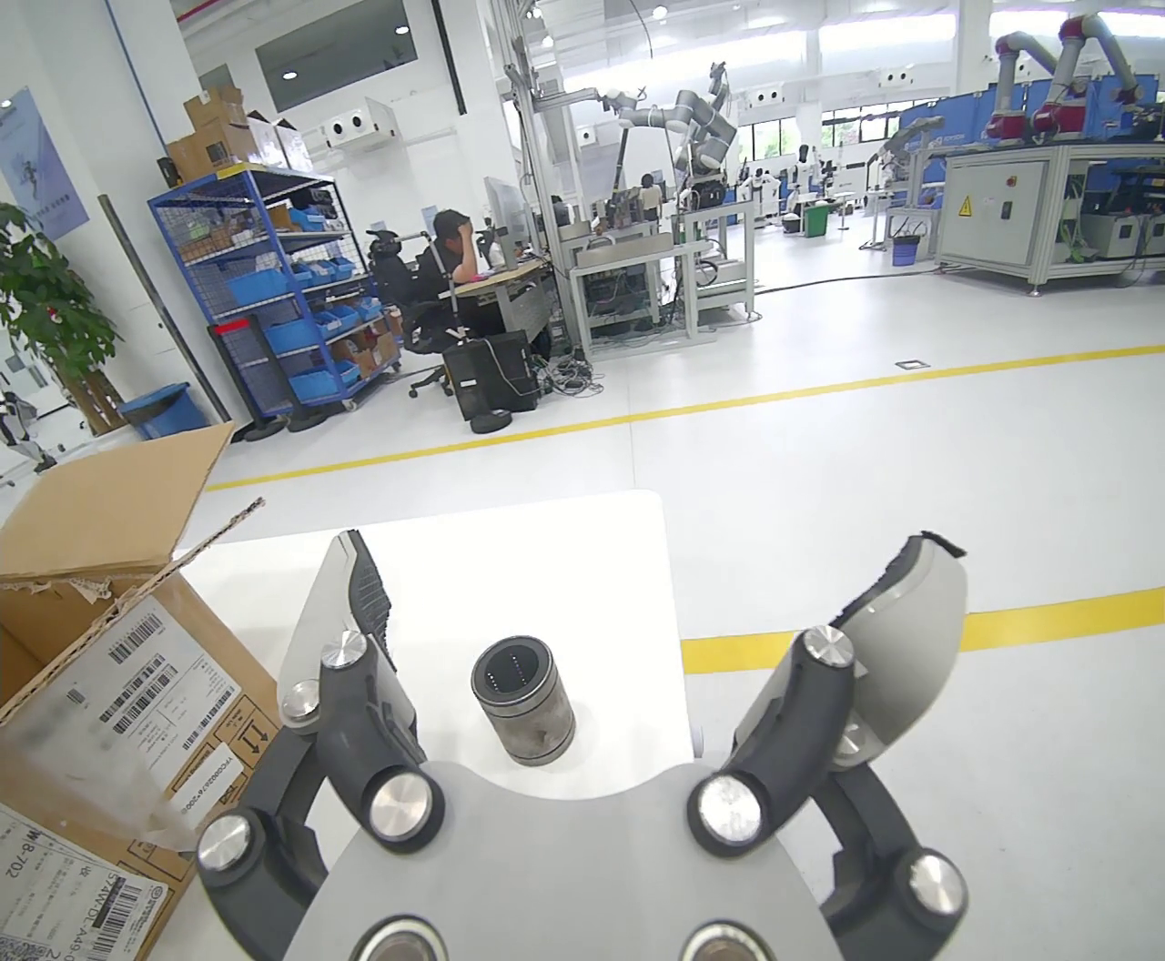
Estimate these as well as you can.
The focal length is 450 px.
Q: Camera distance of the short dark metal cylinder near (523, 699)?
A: 25.1 cm.
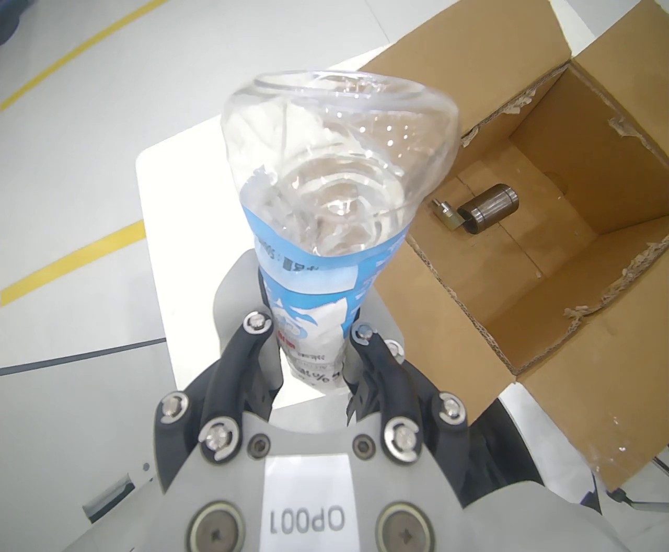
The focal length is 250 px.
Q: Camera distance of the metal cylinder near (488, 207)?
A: 36.1 cm.
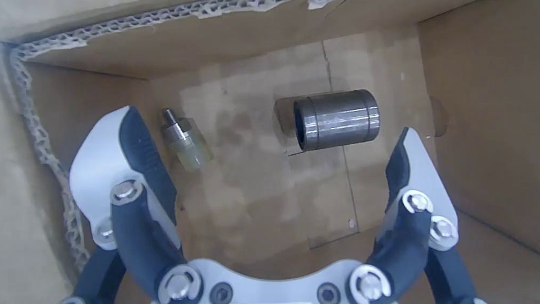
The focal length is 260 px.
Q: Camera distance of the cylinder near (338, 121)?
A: 21.6 cm.
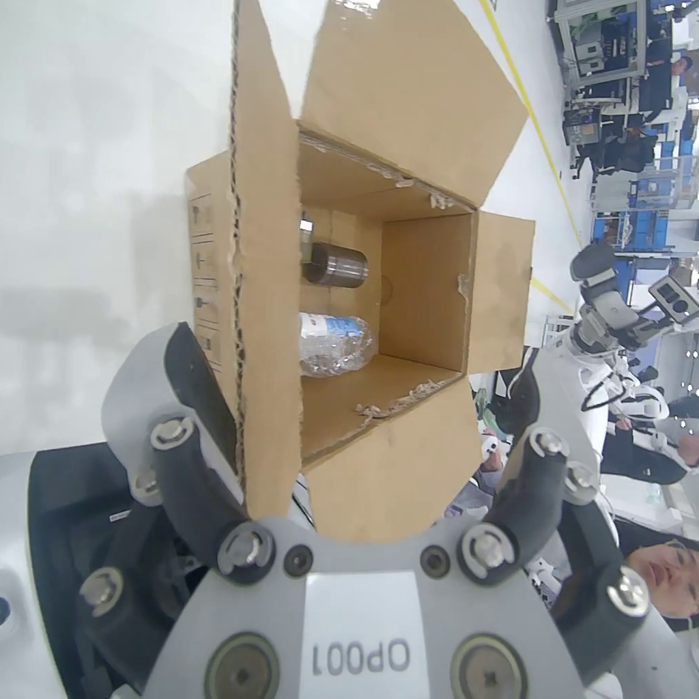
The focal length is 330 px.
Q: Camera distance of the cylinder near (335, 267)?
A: 39.4 cm.
